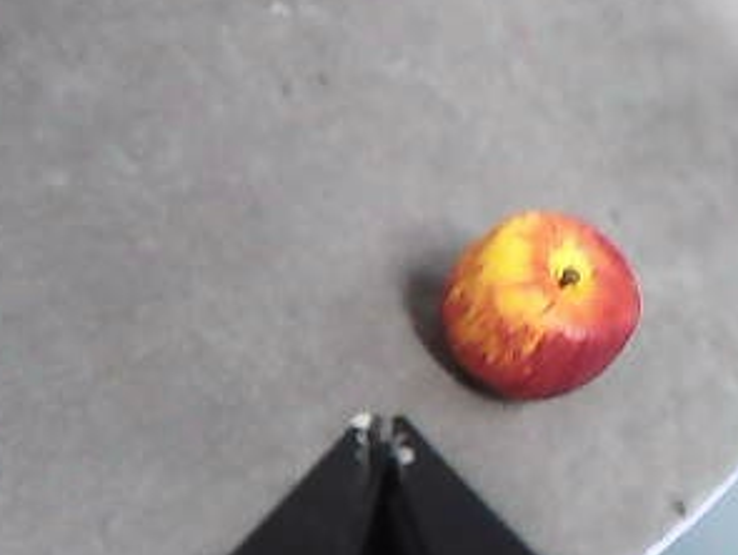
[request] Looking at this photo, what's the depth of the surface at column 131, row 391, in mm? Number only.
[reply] 387
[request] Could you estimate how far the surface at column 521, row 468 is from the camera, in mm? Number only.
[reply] 450
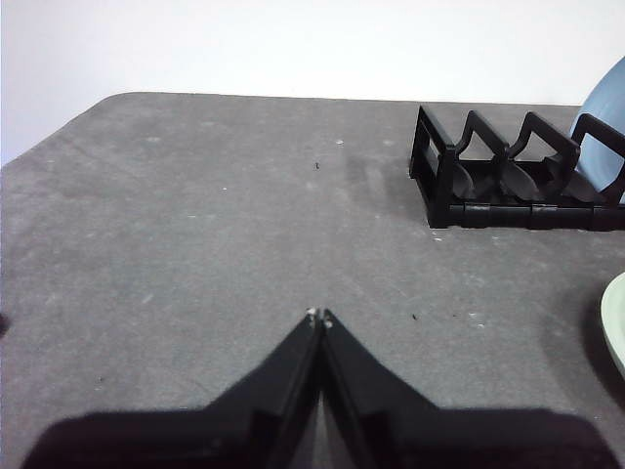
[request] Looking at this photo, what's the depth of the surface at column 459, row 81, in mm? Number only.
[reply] 730
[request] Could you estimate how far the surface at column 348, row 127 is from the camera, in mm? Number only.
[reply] 621
